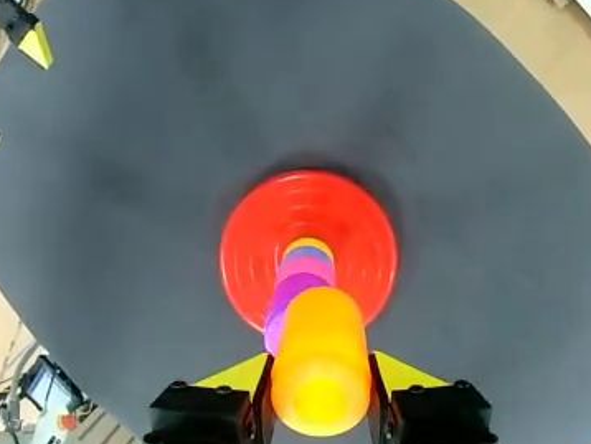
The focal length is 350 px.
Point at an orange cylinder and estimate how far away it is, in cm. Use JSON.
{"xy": [322, 378], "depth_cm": 8.4}
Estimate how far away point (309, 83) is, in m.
0.330
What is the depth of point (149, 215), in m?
0.332
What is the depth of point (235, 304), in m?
0.322
